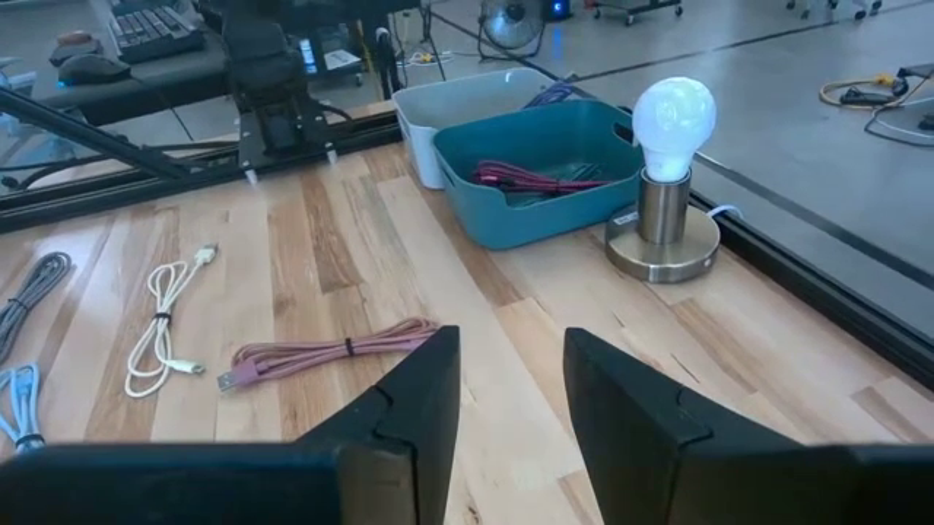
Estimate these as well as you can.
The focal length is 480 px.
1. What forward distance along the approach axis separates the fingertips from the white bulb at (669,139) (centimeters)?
26
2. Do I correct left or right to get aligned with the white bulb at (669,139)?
right
